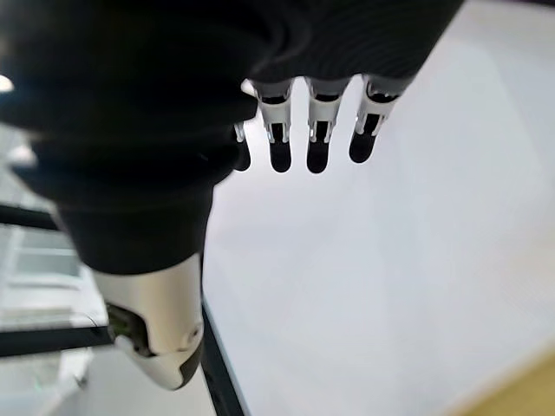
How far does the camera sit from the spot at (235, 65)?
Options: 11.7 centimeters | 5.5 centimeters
5.5 centimeters
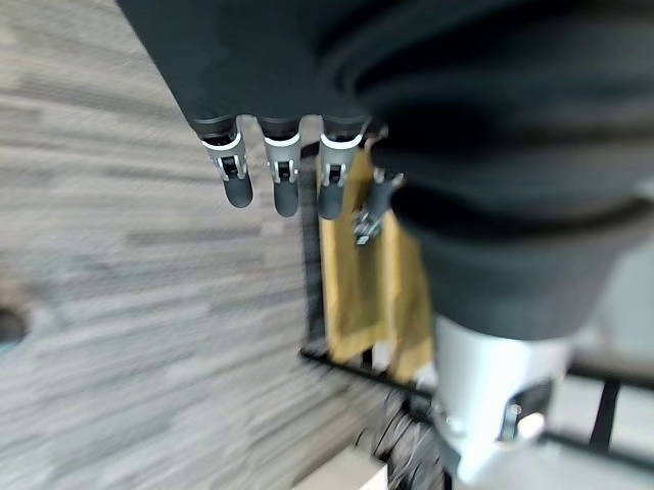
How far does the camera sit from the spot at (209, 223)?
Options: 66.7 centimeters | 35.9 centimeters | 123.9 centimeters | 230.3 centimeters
66.7 centimeters
